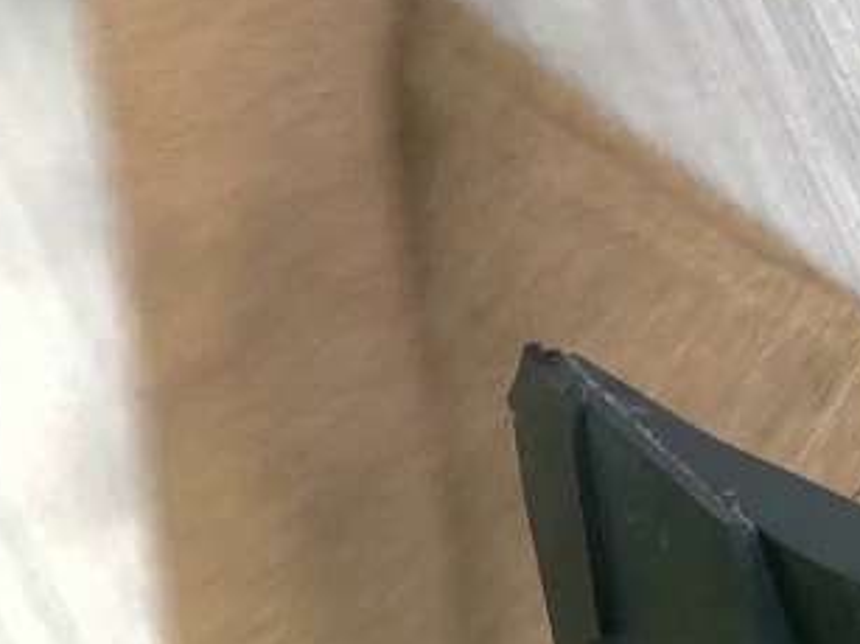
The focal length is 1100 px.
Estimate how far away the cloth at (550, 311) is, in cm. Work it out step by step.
Physical size: about 13.7 cm
Endpoints: (140, 365), (821, 277)
Apparent size = sqrt((821 - 140)^2 + (365 - 277)^2) = 687 px
Distance = focal length * physical size / apparent size = 1100 * 13.7 / 687 = 21.9 cm
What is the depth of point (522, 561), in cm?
22.8
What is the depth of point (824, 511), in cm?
8.9
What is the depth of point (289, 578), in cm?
20.1
